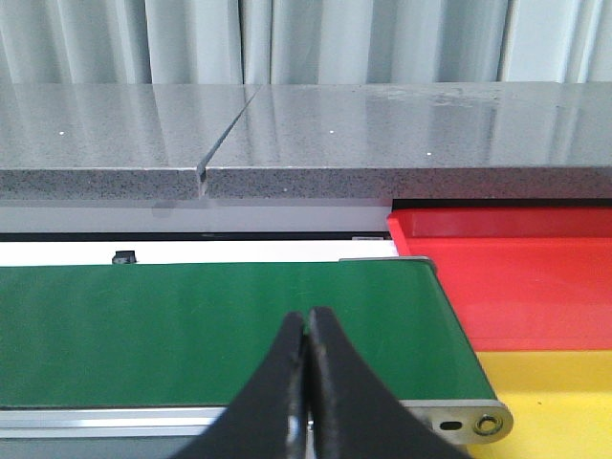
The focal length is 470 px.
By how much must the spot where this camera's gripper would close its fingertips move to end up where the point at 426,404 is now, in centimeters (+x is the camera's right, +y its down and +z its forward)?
(6.0, 6.3, 12.6)

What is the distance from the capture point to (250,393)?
0.257ft

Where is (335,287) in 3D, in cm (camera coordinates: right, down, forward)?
(1.9, 5.0, 34.2)

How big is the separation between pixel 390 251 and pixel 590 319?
202 mm

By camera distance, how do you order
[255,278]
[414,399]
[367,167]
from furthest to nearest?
[367,167] → [255,278] → [414,399]

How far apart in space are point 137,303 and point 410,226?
0.33 meters

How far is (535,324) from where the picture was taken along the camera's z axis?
40.8 cm

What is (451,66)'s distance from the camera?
104.0 centimetres

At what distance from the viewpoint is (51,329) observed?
0.994ft

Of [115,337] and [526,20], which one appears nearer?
[115,337]

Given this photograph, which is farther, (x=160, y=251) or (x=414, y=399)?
(x=160, y=251)

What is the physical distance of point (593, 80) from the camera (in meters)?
1.01

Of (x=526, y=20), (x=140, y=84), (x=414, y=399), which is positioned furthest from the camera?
(x=140, y=84)

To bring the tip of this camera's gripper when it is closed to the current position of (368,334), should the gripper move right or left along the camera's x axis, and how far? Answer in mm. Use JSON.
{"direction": "right", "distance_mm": 37}

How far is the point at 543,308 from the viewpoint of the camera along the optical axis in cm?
43.1

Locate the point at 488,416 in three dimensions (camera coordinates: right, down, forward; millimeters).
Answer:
(92, 101, 243)

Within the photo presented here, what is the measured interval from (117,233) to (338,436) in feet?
1.82

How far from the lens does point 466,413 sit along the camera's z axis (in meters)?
0.24

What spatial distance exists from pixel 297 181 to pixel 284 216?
5.3 centimetres

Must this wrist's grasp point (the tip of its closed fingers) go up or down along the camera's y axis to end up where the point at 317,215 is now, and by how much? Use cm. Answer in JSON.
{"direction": "up", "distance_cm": 3.6}

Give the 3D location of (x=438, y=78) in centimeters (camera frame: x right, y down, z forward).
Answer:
(28.5, -31.0, 103.9)

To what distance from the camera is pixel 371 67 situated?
1032mm

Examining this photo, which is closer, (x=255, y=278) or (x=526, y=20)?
(x=255, y=278)

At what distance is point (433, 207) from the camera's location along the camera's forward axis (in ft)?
1.78

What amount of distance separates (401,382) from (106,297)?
211 millimetres

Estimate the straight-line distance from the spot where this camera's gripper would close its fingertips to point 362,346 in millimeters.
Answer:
176

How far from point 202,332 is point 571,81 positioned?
1.03 metres
